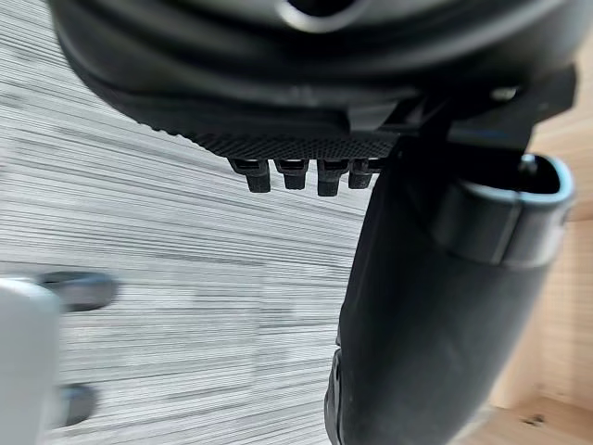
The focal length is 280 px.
What is the direct line distance between pixel x=107, y=215 and pixel x=116, y=156? In inches, please. No need to be exact. Use a full sentence.
=> Pixel x=116, y=156 lies at a distance from pixel x=107, y=215 of about 4 inches.
How far does pixel x=268, y=267 lie from the point of view of this shot? In inches, please. No need to be exact. Use a full sentence.
=> Relative to the camera, pixel x=268, y=267 sits at a depth of 27 inches.
I need to know which of pixel x=107, y=215 and pixel x=551, y=146 is farther from the camera. Use a full sentence.
=> Out of pixel x=107, y=215 and pixel x=551, y=146, the one further from the camera is pixel x=551, y=146.
distance from camera to pixel x=258, y=420? In inches, please. No need to be exact. Use a full sentence.
=> The camera is separated from pixel x=258, y=420 by 26 inches.
I want to know how far pixel x=111, y=335 is from the camera. In inches, please. No need to be exact. Use a full sentence.
=> Pixel x=111, y=335 has a depth from the camera of 20 inches.
closest to cam between pixel x=116, y=156 and pixel x=481, y=209? Use a full sentence.
=> The nearer to the camera, of pixel x=116, y=156 and pixel x=481, y=209, is pixel x=481, y=209.
Not the pixel distance, the real one: how far is pixel x=481, y=209 from pixel x=551, y=146? In inches, please. No need to be exact. Use a full sentence.
=> The straight-line distance between pixel x=481, y=209 and pixel x=551, y=146 is 39 inches.
